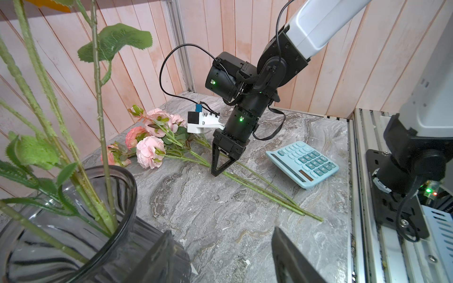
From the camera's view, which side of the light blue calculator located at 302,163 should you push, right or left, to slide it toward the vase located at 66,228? right
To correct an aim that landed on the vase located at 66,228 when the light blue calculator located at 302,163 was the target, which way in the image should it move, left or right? right
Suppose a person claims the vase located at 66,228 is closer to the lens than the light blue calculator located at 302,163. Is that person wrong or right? right
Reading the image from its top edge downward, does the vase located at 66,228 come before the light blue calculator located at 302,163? no
